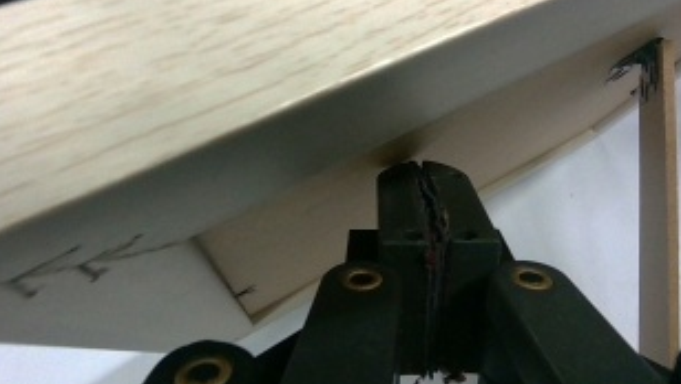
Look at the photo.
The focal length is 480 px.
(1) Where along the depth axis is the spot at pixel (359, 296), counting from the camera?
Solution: 6.9cm.
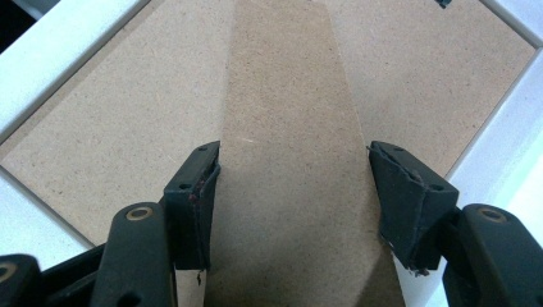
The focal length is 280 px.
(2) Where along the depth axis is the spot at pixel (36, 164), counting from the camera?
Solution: 12.1cm.
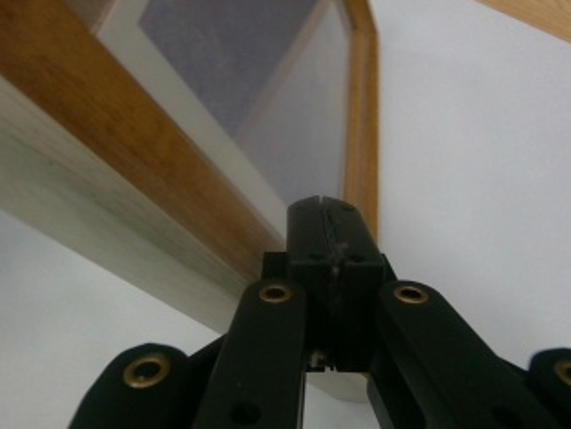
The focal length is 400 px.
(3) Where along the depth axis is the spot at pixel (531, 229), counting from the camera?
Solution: 21.1cm.
